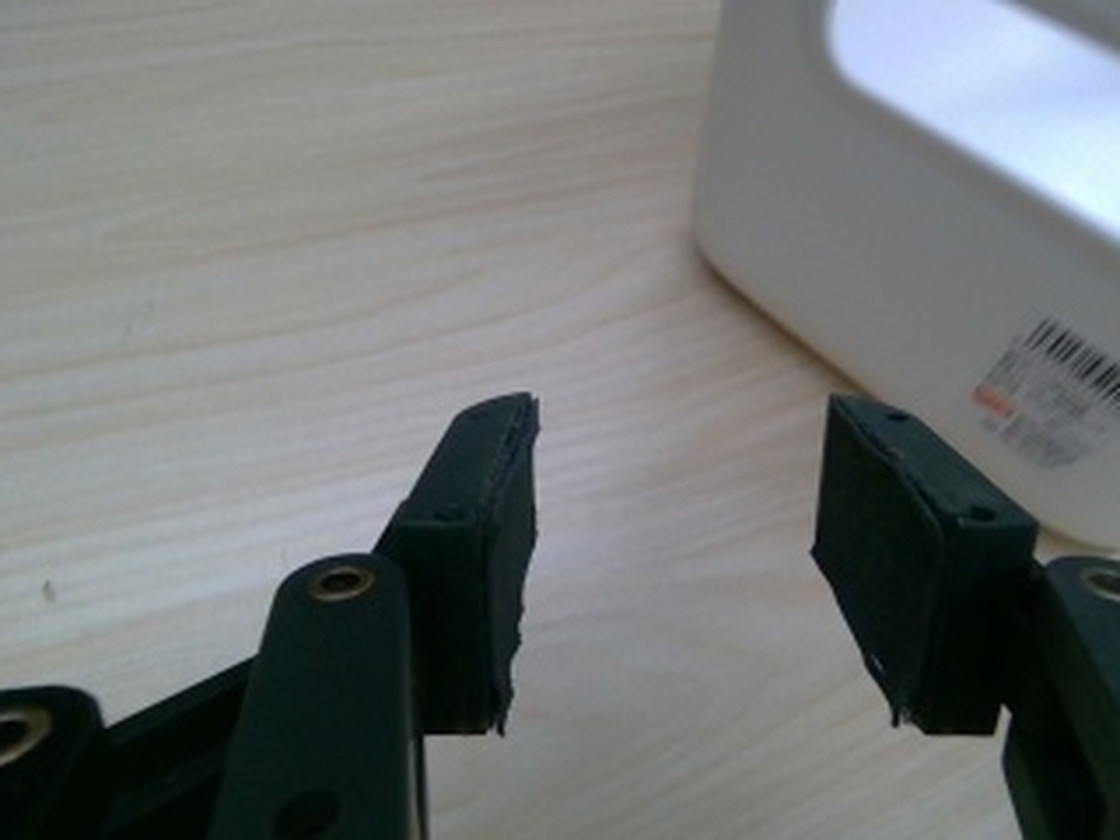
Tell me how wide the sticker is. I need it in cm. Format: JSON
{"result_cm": 2.6}
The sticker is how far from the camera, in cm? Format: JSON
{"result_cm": 15.9}
